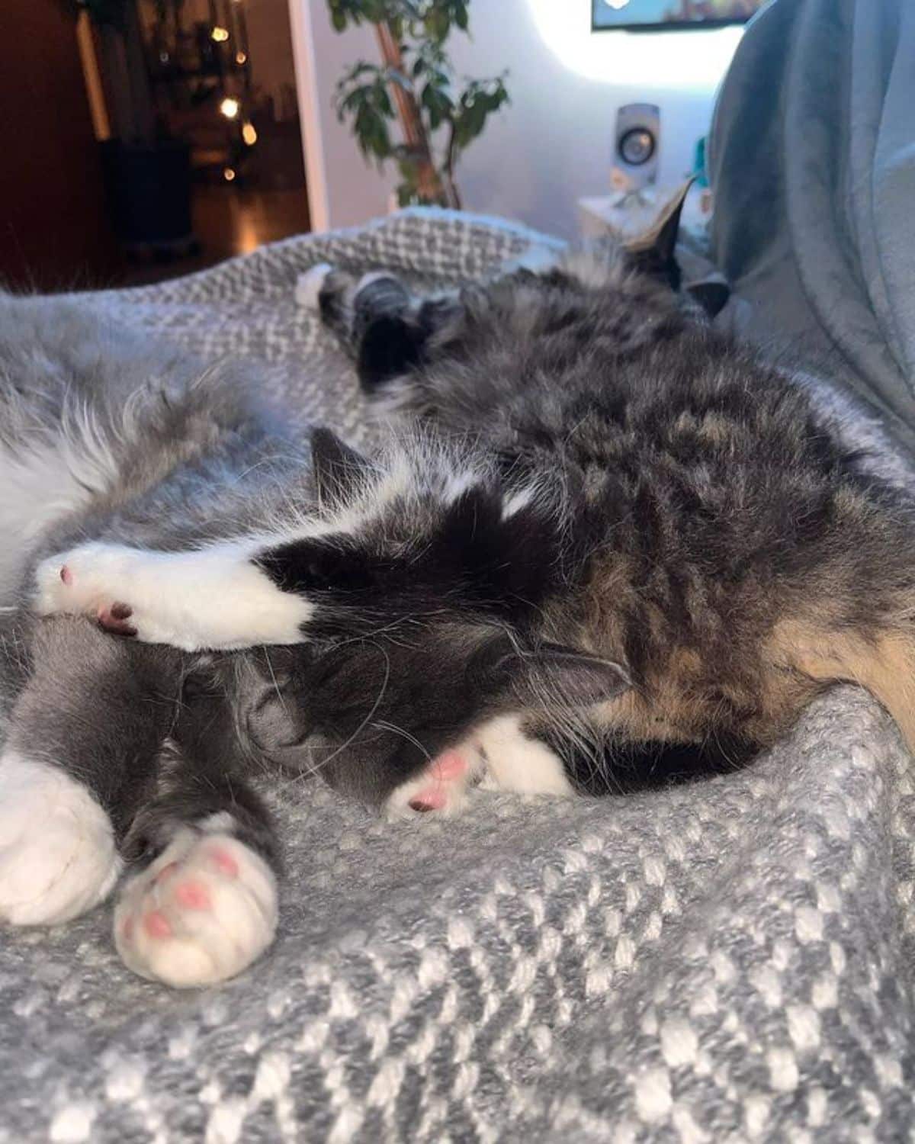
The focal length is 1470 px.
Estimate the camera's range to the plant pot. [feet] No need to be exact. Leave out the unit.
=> 12
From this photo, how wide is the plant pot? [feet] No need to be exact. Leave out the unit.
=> 1
